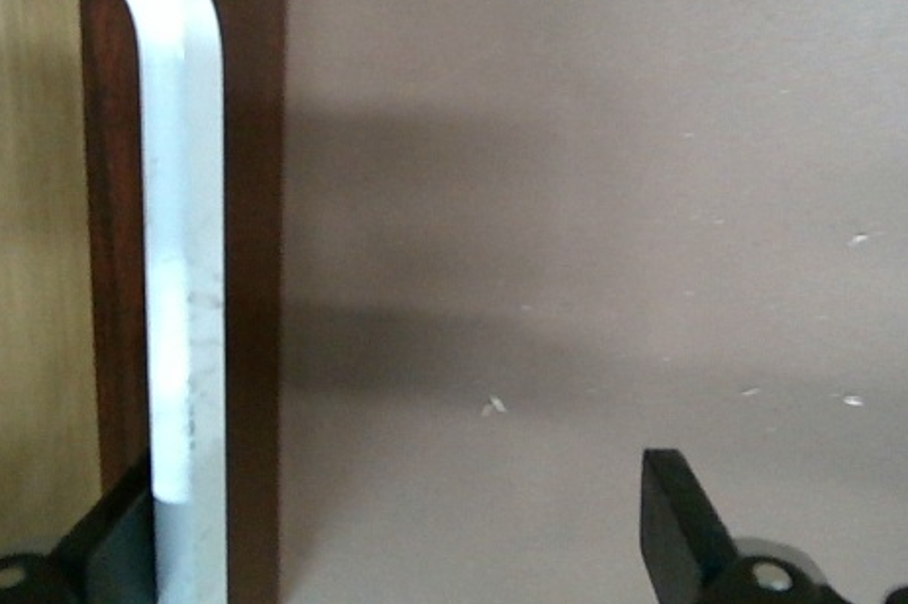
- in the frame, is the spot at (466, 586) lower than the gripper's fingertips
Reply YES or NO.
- YES
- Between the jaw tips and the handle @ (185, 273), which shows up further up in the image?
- the handle @ (185, 273)
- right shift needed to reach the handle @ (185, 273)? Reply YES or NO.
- NO
